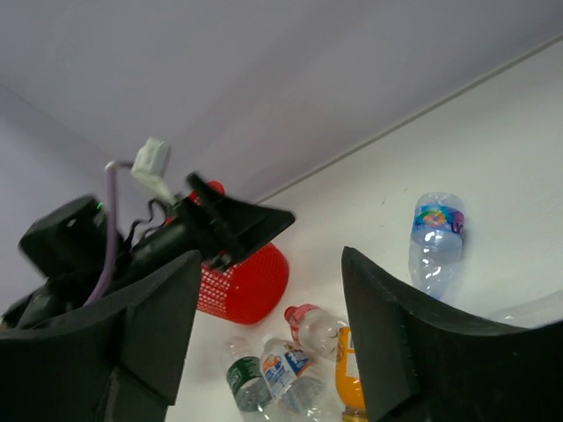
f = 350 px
To center on the orange bottle seen at (348,386), the arm must translate right.
Depth-wise, along the approach, the orange bottle seen at (348,386) lies in front of the fingers by 0.9 inches.
